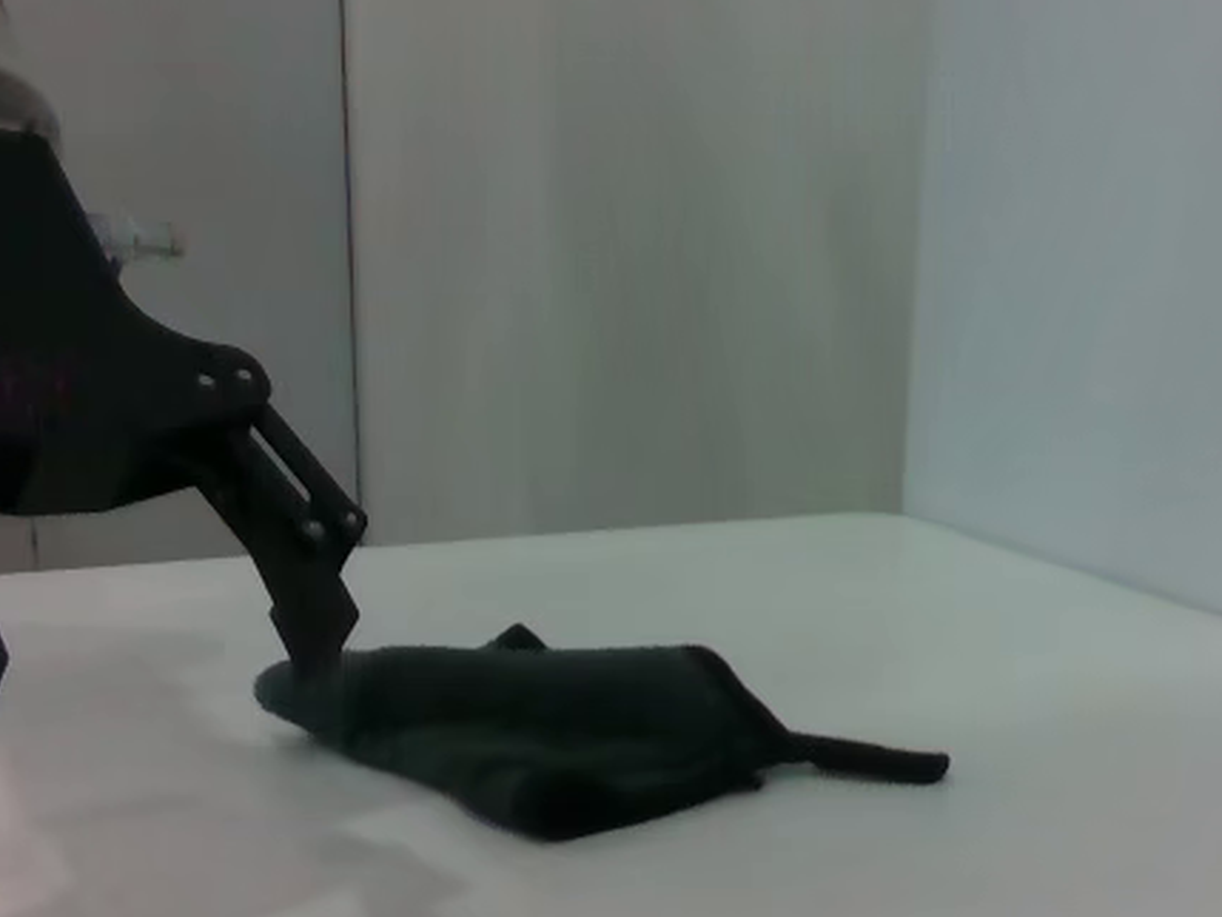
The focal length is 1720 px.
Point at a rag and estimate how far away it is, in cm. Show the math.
Location: (559, 727)
Edges: (261, 701), (937, 781)
Apparent span = √((937 - 261)² + (781 - 701)²) = 681 px
True span ≈ 19.3 cm
Distance = focal length · true span / apparent span = 1720 · 19.3 / 681 = 48.7 cm
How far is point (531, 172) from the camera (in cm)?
145.0
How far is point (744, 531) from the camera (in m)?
0.823
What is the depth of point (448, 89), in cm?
155.9
